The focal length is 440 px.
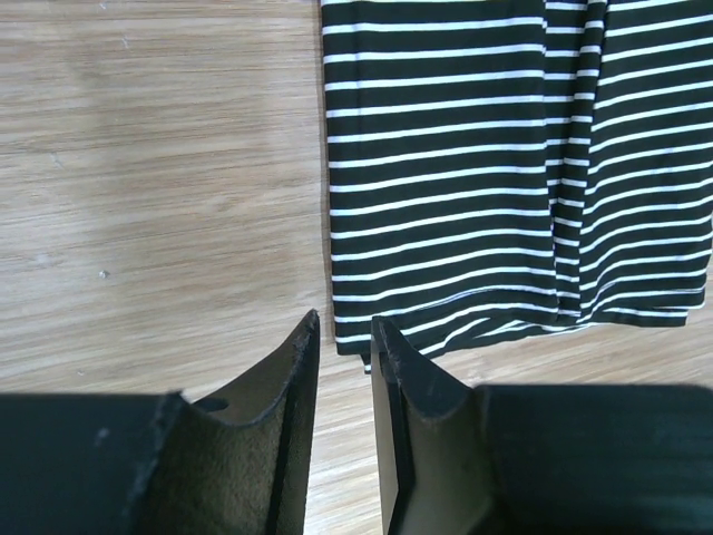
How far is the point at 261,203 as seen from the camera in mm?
178

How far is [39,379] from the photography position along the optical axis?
0.560 ft

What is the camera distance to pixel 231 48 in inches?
6.22

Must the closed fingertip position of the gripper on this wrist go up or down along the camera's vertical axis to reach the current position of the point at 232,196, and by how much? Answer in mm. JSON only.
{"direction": "up", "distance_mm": 47}

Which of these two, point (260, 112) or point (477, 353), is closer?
point (260, 112)

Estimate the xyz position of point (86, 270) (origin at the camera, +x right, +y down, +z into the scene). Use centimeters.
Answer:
(-10.3, 0.0, 16.5)

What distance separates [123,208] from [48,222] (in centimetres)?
2.5

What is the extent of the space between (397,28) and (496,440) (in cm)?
17.1

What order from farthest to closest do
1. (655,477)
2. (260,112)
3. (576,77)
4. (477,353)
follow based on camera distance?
(477,353), (576,77), (260,112), (655,477)

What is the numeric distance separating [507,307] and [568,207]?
0.188ft

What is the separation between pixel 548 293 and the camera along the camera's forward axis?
22.4 cm

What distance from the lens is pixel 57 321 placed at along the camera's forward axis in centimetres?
16.7

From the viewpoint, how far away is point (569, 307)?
9.03 inches

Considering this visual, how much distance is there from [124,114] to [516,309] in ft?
0.64

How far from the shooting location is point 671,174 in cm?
23.3

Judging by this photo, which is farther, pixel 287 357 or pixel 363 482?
pixel 363 482

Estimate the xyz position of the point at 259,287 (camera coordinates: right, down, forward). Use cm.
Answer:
(-4.2, 0.7, 18.8)

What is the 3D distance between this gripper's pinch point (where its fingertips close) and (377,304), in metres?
0.06

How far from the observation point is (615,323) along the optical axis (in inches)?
10.33

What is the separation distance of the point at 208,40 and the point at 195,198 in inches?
2.25

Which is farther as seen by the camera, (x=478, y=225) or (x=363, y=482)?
(x=363, y=482)

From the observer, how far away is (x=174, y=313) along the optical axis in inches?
7.08

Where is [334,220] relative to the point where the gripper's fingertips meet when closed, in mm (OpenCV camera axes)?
(-6, -39, 38)

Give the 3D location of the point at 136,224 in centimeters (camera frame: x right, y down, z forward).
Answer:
(-8.4, -1.7, 16.6)

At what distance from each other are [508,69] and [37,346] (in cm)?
22.2

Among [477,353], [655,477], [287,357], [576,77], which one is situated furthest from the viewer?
[477,353]

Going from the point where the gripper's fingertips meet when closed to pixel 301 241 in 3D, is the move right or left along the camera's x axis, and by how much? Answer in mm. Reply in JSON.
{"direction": "left", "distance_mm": 21}
